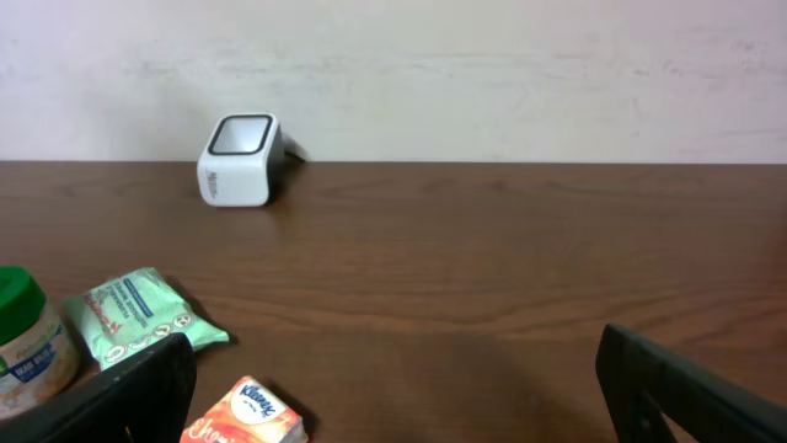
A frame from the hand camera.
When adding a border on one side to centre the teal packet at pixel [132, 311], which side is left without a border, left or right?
right
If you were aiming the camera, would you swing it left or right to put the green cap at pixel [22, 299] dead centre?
left
